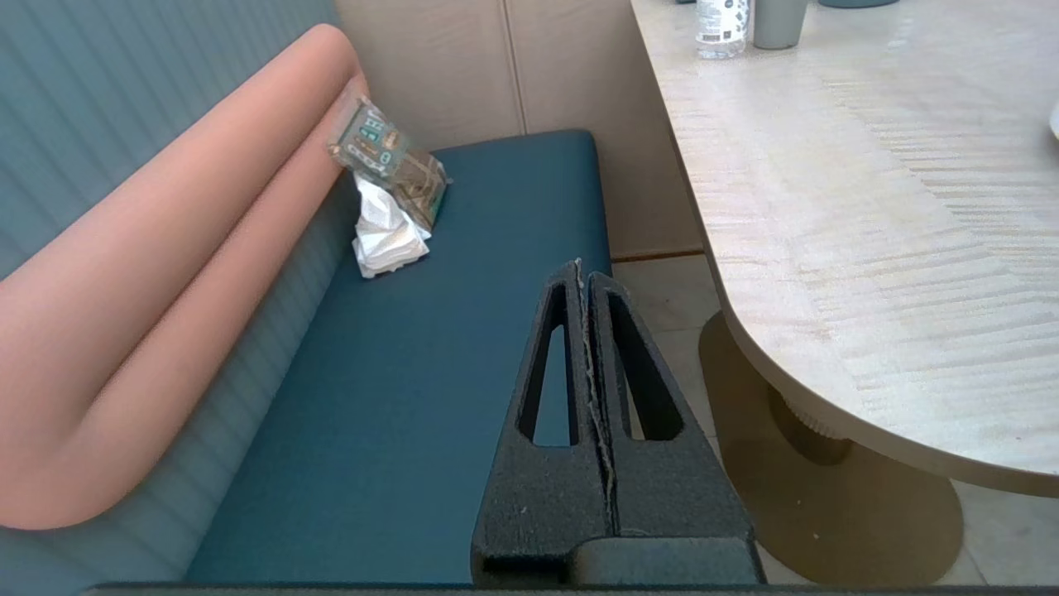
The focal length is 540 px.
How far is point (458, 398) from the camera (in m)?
0.775
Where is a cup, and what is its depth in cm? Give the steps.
Position in the image: (781, 38)
Endpoints: (754, 24), (802, 24)
Apparent size = 802 - 754 = 48 px
Physical size: about 6.3 cm
Depth = focal length * physical size / apparent size = 540 * 6.3 / 48 = 70.9 cm
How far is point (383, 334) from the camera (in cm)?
91.3
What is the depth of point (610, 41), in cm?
132.8
